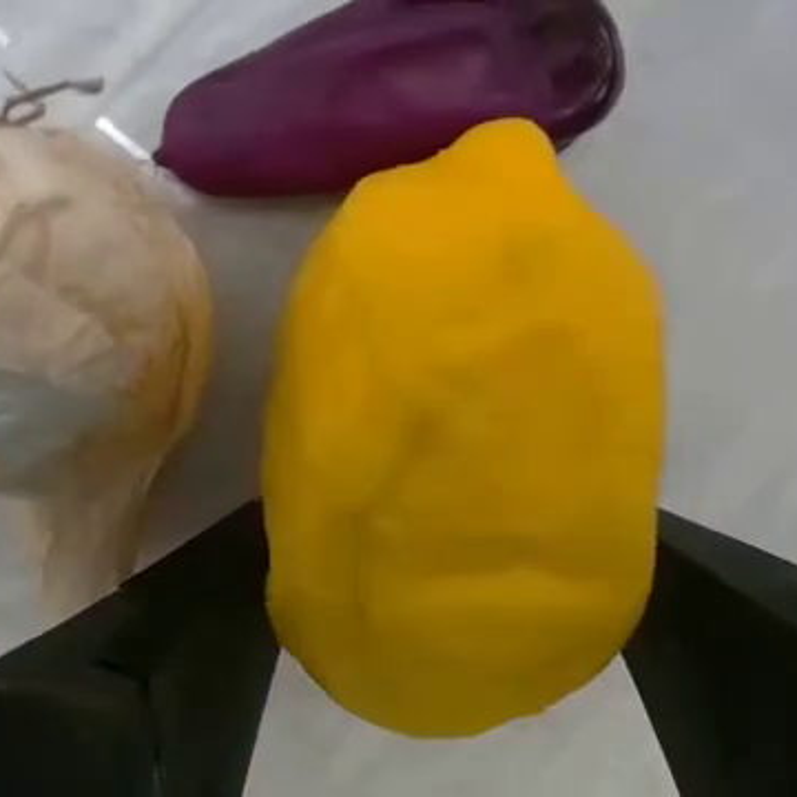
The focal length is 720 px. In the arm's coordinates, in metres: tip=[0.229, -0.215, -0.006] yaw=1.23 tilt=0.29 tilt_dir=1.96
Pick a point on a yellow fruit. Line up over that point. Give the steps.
Yellow fruit: at (461, 419)
Where the gripper would land: (433, 530)
Offset right in the image: about -0.010 m, ignoring height (the point only appears right of the landing spot because of the viewpoint)
Offset up in the image: about 0.024 m
Image right, in the arm's axes = (cos(yaw), sin(yaw)) = (cos(1.23), sin(1.23)) = (0.334, 0.942)
Image up, in the arm's axes = (-sin(yaw), cos(yaw)) = (-0.942, 0.334)
Move = offset right * image right + offset up * image up = -0.010 * (0.334, 0.942) + 0.024 * (-0.942, 0.334) = (-0.026, -0.001) m
New position = tip + move = (0.229, -0.215) + (-0.026, -0.001) = (0.203, -0.216) m
Distance to move = sqrt((-0.026)^2 + (-0.001)^2) = 0.026 m
Lined up already (within 0.02 m)? 0.026 >= 0.02, so no
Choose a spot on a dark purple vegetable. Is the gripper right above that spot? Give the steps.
Dark purple vegetable: at (408, 100)
Where the gripper would land: (433, 530)
Offset right in the image: about -0.010 m
Offset up in the image: about 0.057 m
Image right, in the arm's axes = (cos(yaw), sin(yaw)) = (cos(1.23), sin(1.23)) = (0.334, 0.942)
Image up, in the arm's axes = (-sin(yaw), cos(yaw)) = (-0.942, 0.334)
Move = offset right * image right + offset up * image up = -0.010 * (0.334, 0.942) + 0.057 * (-0.942, 0.334) = (-0.057, 0.010) m
New position = tip + move = (0.229, -0.215) + (-0.057, 0.010) = (0.172, -0.205) m
Distance to move = sqrt((-0.057)^2 + 0.010^2) = 0.058 m
Lined up (within 0.02 m)? 0.058 >= 0.02, so no
